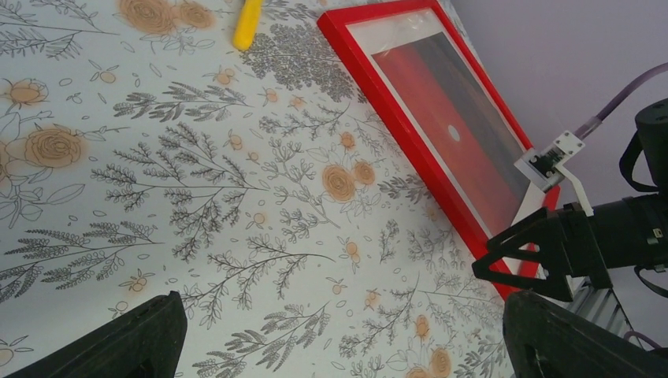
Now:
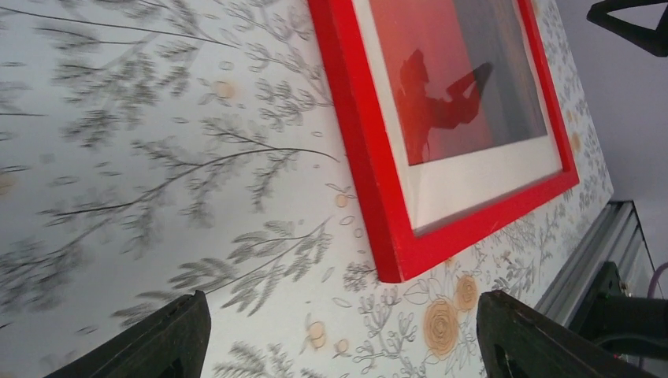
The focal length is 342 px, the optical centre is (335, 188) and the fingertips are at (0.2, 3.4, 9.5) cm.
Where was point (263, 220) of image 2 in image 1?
[283, 304]
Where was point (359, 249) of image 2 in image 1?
[350, 325]
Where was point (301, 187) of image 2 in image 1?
[308, 280]
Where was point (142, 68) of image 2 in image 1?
[213, 210]
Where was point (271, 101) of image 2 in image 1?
[289, 223]
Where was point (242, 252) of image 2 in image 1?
[269, 326]
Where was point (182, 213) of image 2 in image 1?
[234, 299]
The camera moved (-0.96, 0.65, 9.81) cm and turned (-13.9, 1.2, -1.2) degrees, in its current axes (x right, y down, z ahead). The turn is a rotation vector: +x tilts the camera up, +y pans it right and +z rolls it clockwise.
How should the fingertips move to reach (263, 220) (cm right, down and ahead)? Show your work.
Same point in image 1: (283, 304)
Lens distortion: small
With the camera's turn undone = (283, 304) rotated by (13.9, -1.2, 1.2) degrees = (277, 216)
Shift in x = 277 - 263 = 14 px
Pixels from centre = 277 - 335 = -58 px
Depth = (focal length × move right - pixels from centre × move ahead) / shift = (342 × (-0.96) - (-58) × 9.81) / 14 = (-328.32 - (-568.98)) / 14 = 240.66 / 14 = 17.2 cm
Right of the camera = (x - centre x) × depth / focal length = (263 - 335) × 17.2 / 342 = -3.6 cm
Down from the camera = (y - centre y) × depth / focal length = (220 - 188) × 17.2 / 342 = 1.6 cm
From the fingertips = (right, down, depth) - fingertips = (-3.6, 1.6, 17.2) - (0.2, 3.4, 9.5) = (-3.8, -1.8, 7.7) cm
Between the fingers? no
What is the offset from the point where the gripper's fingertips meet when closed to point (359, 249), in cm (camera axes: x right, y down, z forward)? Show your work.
Same point in image 1: (350, 325)
Lens distortion: small
With the camera's turn undone = (350, 325) rotated by (13.9, -1.2, 1.2) degrees = (340, 236)
Shift in x = 340 - 359 = -19 px
Pixels from centre = 340 - 335 = 5 px
Depth = (focal length × move right - pixels from centre × move ahead) / shift = (342 × (-0.96) - 5 × 9.81) / (-19) = (-328.32 - 49.05) / (-19) = -377.37 / (-19) = 19.9 cm
Right of the camera = (x - centre x) × depth / focal length = (359 - 335) × 19.9 / 342 = 1.4 cm
Down from the camera = (y - centre y) × depth / focal length = (249 - 188) × 19.9 / 342 = 3.5 cm
From the fingertips = (right, down, depth) - fingertips = (1.4, 3.5, 19.9) - (0.2, 3.4, 9.5) = (1.2, 0.1, 10.4) cm
Between the fingers? no
